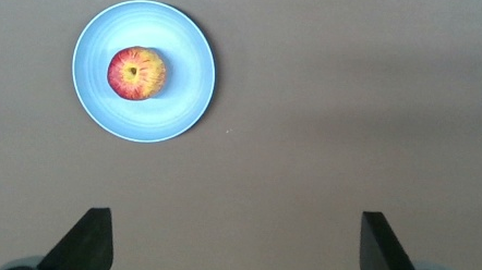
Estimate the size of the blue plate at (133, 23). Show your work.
Real span: about 20.0 cm
Edges: (143, 0), (143, 142)
Apparent span = 142 - 0 = 142 px
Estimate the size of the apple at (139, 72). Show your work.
Real span: about 7.4 cm
Edges: (108, 72), (166, 72)
Apparent span = 166 - 108 = 58 px
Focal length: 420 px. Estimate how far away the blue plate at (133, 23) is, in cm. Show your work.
Distance from the camera = focal length * real span / apparent span = 420 * 20.0 / 142 = 59.2 cm
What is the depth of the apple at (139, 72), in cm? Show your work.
Distance from the camera = focal length * real span / apparent span = 420 * 7.4 / 58 = 53.6 cm
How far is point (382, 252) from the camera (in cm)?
12.3
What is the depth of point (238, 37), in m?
0.599
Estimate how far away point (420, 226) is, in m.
0.633
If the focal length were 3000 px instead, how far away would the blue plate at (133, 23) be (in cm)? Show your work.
Distance from the camera = focal length * real span / apparent span = 3000 * 20.0 / 142 = 422.5 cm
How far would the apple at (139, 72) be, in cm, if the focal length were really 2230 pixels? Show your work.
Distance from the camera = focal length * real span / apparent span = 2230 * 7.4 / 58 = 284.5 cm
